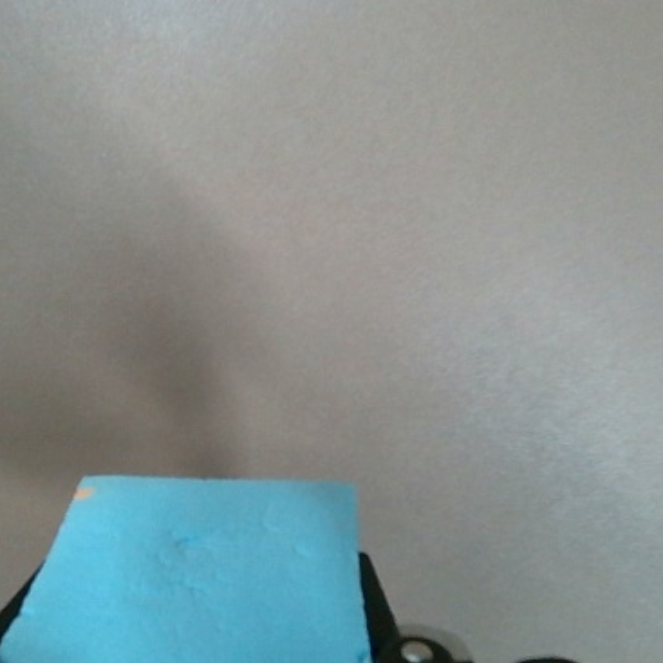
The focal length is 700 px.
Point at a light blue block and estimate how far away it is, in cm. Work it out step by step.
Pixel: (188, 631)
Edges: (15, 622), (364, 622)
Size in the image = 364 - 15 = 349 px
True size ≈ 6.2 cm
Depth = focal length * true size / size in the image = 700 * 6.2 / 349 = 12.4 cm
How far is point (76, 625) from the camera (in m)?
0.123
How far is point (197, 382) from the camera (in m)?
0.223
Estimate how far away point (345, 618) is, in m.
0.125
